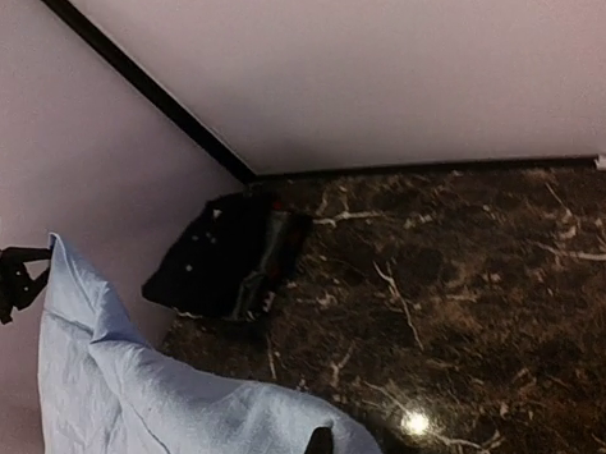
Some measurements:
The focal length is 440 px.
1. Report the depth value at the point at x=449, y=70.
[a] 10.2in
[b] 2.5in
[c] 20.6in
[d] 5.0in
[c]
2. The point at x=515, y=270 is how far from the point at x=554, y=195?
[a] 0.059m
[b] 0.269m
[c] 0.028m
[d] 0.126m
[d]
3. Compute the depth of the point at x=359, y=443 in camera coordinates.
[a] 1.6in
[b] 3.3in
[b]
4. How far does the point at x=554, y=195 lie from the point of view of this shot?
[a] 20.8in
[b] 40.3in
[a]
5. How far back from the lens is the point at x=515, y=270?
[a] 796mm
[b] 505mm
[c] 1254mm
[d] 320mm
[b]
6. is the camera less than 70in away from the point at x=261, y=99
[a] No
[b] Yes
[b]
